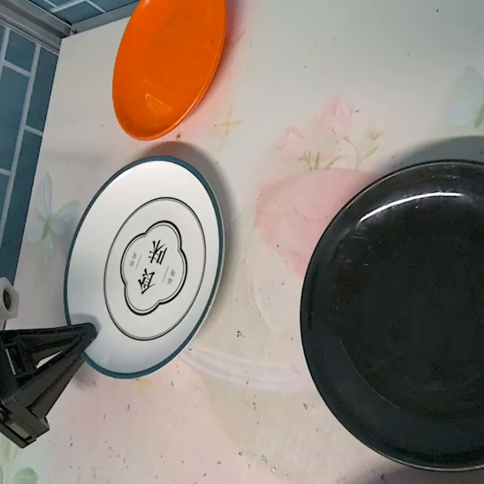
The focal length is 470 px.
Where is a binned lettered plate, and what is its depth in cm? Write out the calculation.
Pixel: (146, 245)
Opposite edges: (112, 375), (174, 158)
Apparent size = sqrt((174 - 112)^2 + (375 - 158)^2) = 226 px
Physical size: about 18.5 cm
Depth = focal length * physical size / apparent size = 470 * 18.5 / 226 = 38.5 cm
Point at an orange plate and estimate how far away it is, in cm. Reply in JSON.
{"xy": [170, 52], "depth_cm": 43.2}
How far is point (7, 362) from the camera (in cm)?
36.4
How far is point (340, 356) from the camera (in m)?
0.276
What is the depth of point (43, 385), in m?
0.367
